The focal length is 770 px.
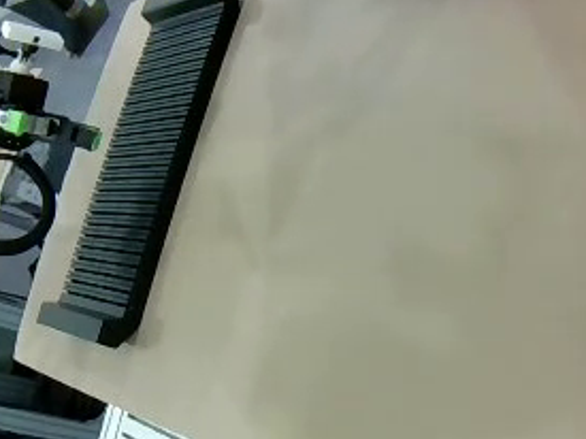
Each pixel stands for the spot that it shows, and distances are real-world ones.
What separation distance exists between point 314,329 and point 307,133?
0.692ft

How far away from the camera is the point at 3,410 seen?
6.353ft

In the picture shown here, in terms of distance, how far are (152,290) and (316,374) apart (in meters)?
0.30

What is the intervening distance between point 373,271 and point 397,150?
0.368 feet

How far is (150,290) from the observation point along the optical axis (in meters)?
0.88

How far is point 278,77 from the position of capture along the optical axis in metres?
0.84

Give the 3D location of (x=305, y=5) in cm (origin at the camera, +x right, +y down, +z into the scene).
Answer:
(1.3, -24.6, 85.6)

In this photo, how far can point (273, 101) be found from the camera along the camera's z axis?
83.2 centimetres

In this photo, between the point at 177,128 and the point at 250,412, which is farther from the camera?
the point at 177,128

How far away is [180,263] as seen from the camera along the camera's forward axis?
0.86 m

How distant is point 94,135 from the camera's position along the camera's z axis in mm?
841

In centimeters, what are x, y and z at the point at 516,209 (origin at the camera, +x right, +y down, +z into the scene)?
(16.8, -0.9, 56.1)

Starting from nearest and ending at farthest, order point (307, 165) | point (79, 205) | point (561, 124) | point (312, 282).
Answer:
point (561, 124), point (312, 282), point (307, 165), point (79, 205)

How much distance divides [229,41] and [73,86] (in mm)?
3029

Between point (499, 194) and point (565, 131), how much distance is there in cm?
7.2

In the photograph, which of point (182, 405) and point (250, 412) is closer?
point (250, 412)

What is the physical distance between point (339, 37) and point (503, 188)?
294 mm

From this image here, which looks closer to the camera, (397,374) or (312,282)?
(397,374)

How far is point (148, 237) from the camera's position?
0.88 m

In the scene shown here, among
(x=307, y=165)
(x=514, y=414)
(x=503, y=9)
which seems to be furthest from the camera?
(x=307, y=165)

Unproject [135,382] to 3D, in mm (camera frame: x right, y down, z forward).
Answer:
(-181, 183, 846)

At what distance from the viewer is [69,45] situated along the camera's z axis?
3.81 m

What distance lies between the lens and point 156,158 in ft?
3.04
